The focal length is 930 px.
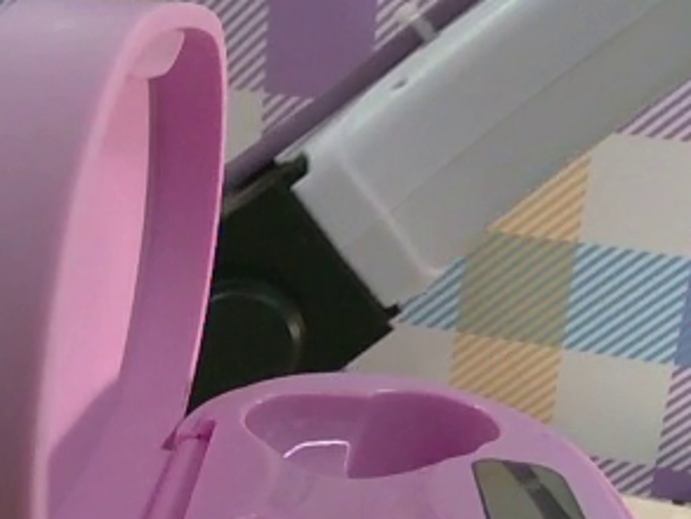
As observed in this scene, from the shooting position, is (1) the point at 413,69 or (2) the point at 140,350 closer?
(2) the point at 140,350

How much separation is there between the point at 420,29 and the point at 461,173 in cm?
5.0

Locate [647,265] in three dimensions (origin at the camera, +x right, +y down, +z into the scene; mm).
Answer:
(234, 5, 706)

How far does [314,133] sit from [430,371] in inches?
20.36

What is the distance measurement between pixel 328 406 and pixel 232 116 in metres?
0.691

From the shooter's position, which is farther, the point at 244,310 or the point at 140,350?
the point at 244,310

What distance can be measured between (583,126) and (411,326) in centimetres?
51.1

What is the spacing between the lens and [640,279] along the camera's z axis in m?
0.710

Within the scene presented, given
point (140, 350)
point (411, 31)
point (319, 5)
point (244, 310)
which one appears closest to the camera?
point (140, 350)

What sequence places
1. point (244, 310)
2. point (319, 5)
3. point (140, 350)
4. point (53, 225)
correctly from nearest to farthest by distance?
1. point (53, 225)
2. point (140, 350)
3. point (244, 310)
4. point (319, 5)

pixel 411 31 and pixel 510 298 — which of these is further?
pixel 510 298

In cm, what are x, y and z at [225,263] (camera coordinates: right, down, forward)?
(-3.3, 0.1, 25.7)

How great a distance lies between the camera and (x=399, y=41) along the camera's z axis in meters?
0.287

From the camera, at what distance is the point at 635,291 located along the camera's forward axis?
0.714m

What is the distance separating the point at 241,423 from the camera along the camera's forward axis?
0.275 feet

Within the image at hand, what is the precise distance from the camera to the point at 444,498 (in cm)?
7.2

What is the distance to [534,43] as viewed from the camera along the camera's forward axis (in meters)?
0.256

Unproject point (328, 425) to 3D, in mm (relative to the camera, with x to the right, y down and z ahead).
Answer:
(-2, 16, 91)

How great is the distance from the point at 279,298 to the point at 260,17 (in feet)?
1.721

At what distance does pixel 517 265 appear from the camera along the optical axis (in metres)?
0.732

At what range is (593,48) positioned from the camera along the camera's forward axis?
0.258 metres

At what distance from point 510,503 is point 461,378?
70.4 cm

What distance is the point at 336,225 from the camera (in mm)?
260
